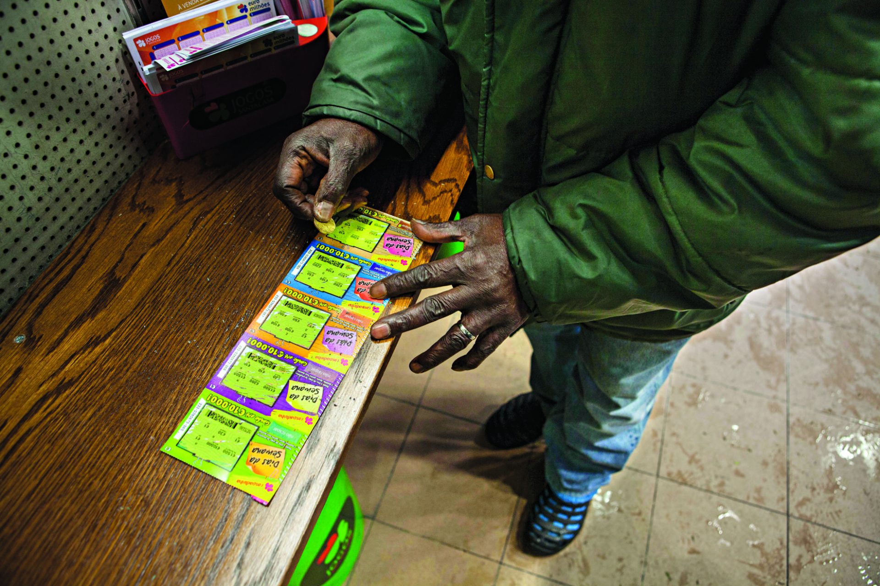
> From this photo, how wide is the blue jeans, in m? Number only.
0.36
